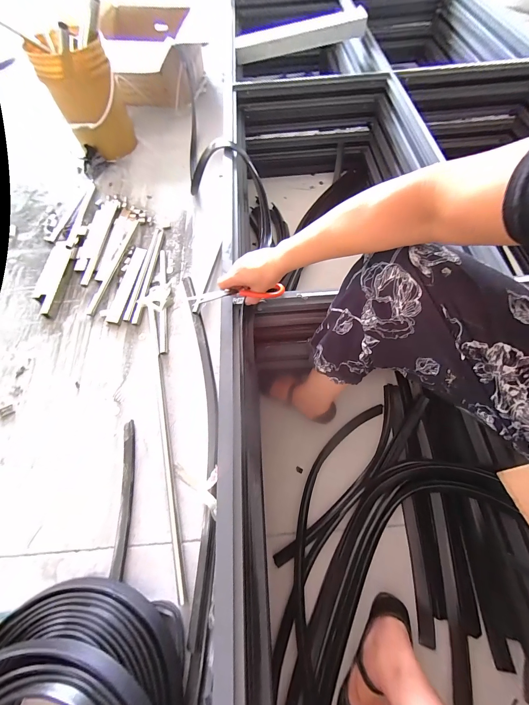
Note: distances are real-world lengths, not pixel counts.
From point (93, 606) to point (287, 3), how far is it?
261.0cm

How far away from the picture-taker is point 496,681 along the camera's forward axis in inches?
20.82

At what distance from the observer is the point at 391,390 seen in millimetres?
772

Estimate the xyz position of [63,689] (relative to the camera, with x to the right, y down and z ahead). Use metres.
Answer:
(-0.350, 0.585, 0.474)

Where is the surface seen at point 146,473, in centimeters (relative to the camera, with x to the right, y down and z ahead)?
(-30.5, 31.0, 70.2)

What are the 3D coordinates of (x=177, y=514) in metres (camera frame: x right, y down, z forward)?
(-0.212, 0.394, 0.664)

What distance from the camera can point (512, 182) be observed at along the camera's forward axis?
0.661 ft

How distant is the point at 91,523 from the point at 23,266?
3.220ft

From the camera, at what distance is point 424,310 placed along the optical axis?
32.8 cm

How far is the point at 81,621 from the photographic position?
0.548 metres

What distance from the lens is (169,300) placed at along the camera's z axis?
3.107ft

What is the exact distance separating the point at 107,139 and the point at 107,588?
1.689 m

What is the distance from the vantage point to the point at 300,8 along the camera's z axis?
1.475 meters

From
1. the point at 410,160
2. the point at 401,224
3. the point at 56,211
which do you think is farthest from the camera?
the point at 56,211

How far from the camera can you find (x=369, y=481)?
0.658 m

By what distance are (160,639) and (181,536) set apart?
0.169 metres

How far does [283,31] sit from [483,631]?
2.034 m

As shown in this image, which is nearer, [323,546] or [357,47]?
[323,546]

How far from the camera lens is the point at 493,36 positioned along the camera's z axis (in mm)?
1340

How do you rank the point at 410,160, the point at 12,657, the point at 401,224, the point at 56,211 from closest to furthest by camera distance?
the point at 401,224, the point at 12,657, the point at 410,160, the point at 56,211

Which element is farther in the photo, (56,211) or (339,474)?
(56,211)

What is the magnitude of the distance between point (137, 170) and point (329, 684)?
6.056 ft
